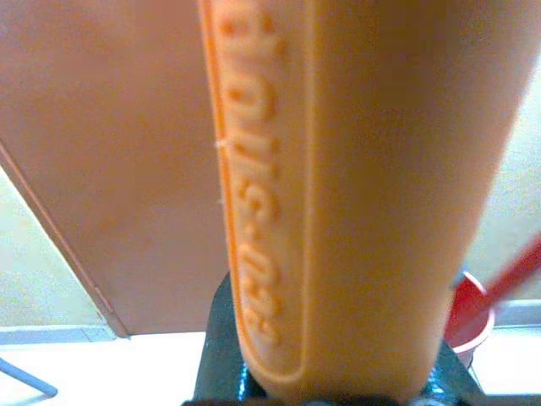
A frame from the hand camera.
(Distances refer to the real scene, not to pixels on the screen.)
distance from the spot at pixel (255, 225) to the spot at pixel (320, 391): 35 millimetres.
line length the spot at pixel (30, 225) to the handle seen at (354, 194): 1038 millimetres.
the spot at pixel (120, 353) depth (from camera): 1050 millimetres.
the spot at pixel (120, 353) → the spot at pixel (414, 139) length: 1214 millimetres.
the spot at pixel (30, 225) or the handle seen at (354, 194) in front: The handle seen at (354, 194).
the spot at pixel (97, 267) distance from lens: 929 millimetres.
the spot at pixel (320, 391) depth from viewpoint: 65 millimetres.
distance camera to the spot at pixel (255, 225): 58 millimetres.
